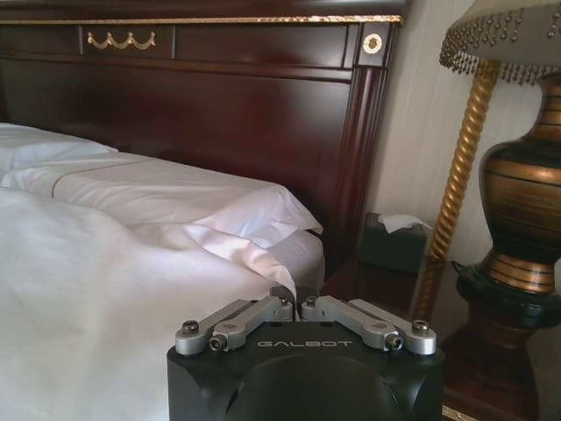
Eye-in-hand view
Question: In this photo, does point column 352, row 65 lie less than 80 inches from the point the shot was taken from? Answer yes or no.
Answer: Yes.

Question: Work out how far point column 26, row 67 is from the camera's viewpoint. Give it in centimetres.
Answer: Maybe 151.3 centimetres.

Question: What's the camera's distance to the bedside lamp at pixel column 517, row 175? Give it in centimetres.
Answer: The depth is 53.5 centimetres.

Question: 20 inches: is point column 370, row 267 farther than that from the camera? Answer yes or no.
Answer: Yes.

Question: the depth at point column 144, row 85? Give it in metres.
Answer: Approximately 1.209 metres.

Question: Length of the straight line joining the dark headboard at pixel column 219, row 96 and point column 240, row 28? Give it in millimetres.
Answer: Roughly 205 millimetres in a straight line.

